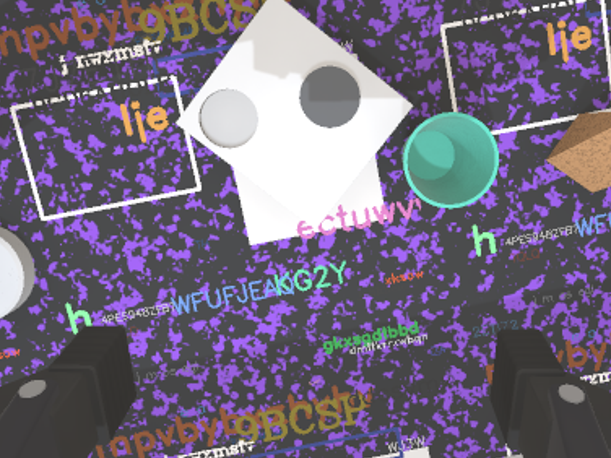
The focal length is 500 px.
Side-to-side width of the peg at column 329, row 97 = 0.052 m
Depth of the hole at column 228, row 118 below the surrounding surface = 0.006 m
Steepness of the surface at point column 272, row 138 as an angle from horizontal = 0°
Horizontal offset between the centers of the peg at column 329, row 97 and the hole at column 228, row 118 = 0.090 m
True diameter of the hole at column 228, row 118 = 0.051 m
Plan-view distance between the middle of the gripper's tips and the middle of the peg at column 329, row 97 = 0.084 m
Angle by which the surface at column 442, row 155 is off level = 0°
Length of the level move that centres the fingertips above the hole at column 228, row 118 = 0.106 m
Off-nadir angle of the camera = 12°
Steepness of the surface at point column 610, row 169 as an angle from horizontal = 63°
